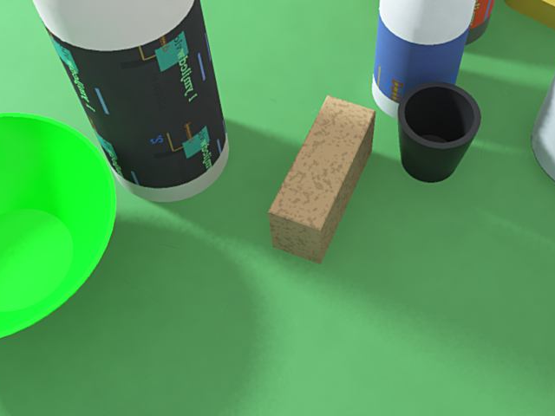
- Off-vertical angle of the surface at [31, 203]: 41°
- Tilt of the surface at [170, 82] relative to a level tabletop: 90°
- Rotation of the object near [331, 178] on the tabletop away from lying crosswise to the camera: 66°
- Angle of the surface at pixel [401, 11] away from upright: 28°
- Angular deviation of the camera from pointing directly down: 30°
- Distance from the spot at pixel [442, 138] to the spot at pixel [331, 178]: 4in
